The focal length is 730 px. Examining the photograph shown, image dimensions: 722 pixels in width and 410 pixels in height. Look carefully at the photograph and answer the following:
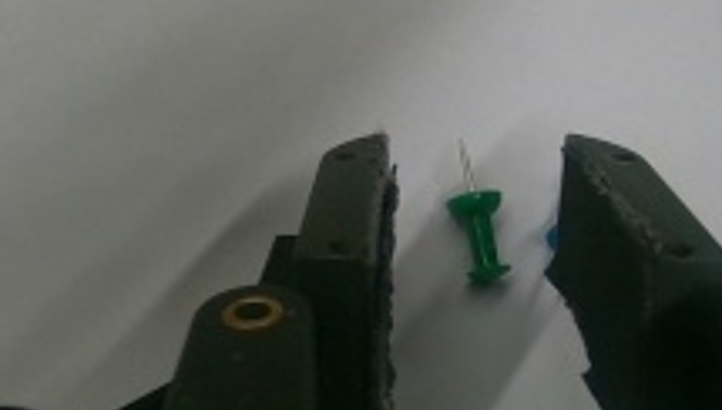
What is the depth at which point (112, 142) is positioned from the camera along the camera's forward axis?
0.122 meters

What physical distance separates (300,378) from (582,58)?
95 millimetres

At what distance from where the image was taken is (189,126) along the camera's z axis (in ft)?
0.406

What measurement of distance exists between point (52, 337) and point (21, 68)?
4.6 cm

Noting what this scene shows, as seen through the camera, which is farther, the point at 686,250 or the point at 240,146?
the point at 240,146

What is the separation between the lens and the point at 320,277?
0.074 metres

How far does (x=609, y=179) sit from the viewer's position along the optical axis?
8.5cm

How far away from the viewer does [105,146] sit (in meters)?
0.122

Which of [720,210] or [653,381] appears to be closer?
[653,381]

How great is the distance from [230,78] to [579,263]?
0.068 m

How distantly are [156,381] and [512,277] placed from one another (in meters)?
0.056

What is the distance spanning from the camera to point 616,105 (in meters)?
0.130

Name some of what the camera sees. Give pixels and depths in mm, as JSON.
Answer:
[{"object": "green push pin", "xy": [478, 236], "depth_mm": 115}]

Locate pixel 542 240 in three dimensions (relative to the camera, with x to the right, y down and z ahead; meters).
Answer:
(0.030, 0.006, 0.120)

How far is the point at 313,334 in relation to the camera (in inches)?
2.94

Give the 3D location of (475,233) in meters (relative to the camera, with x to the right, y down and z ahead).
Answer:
(0.018, 0.004, 0.115)

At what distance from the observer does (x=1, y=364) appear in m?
0.109

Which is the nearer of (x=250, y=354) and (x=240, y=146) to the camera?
(x=250, y=354)
